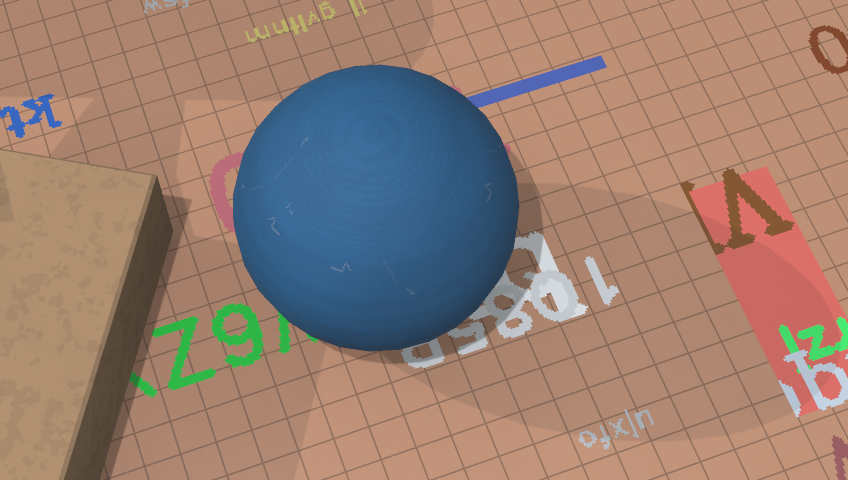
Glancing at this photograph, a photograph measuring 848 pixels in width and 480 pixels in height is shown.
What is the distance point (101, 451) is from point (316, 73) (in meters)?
0.11

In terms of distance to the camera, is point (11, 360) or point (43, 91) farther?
point (43, 91)

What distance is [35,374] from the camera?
1.118ft

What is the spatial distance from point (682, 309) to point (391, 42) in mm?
98

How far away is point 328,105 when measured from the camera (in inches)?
13.17

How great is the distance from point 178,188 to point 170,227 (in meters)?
0.01

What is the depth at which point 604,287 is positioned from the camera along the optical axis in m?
0.38

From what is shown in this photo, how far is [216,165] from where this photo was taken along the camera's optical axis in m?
0.40

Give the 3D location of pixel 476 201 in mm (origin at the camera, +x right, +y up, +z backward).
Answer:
(10, 8, -333)

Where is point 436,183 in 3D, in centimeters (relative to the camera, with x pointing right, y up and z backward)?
(0.2, 1.1, -32.8)

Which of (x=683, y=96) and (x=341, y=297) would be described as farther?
(x=683, y=96)

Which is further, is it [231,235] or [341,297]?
[231,235]

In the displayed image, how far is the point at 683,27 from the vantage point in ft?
1.35

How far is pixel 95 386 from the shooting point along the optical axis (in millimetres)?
343

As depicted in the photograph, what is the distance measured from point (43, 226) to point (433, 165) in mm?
88

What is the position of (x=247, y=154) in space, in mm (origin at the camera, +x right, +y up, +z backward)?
(-37, 18, -346)

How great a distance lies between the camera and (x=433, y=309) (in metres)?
0.34

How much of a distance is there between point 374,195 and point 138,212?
0.06 m

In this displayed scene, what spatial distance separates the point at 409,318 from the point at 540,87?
92 mm

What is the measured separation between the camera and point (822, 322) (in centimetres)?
37.6

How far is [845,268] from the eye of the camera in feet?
1.25
